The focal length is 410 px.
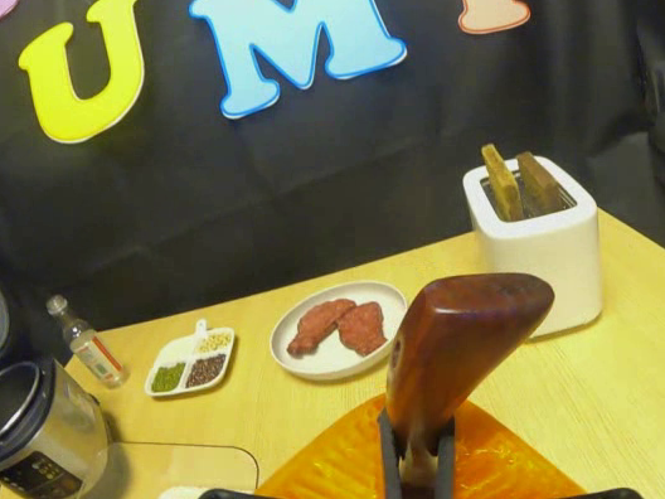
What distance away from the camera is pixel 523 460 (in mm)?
88

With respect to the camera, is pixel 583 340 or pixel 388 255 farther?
pixel 388 255

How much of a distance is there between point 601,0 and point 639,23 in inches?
4.14

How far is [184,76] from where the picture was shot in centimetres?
69.3

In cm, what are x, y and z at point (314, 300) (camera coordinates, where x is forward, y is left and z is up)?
(64.0, 3.1, -9.2)

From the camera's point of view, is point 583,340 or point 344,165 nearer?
point 583,340

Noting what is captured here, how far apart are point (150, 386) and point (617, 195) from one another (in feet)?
3.451

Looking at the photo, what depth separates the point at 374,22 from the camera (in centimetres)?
66.3

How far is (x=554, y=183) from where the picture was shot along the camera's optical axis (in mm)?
346

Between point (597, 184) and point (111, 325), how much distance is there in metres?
1.254

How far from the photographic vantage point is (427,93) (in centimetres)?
72.4

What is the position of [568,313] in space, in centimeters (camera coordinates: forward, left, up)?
(36.8, -24.5, -8.1)

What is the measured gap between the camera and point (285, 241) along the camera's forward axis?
837 mm

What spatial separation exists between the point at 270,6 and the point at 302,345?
2.259ft

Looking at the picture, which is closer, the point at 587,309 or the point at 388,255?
the point at 587,309

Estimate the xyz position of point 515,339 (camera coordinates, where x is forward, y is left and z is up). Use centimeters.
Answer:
(8.2, -4.0, -2.4)

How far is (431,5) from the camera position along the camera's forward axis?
0.649 metres

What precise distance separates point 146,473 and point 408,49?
0.904 metres

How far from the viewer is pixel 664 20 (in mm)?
480

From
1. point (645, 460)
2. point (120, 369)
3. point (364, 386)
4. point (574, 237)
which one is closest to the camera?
point (645, 460)

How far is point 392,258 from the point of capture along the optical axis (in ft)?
2.352

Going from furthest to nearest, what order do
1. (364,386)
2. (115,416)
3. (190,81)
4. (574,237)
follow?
(190,81) → (115,416) → (364,386) → (574,237)

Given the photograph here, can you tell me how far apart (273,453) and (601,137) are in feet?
3.060
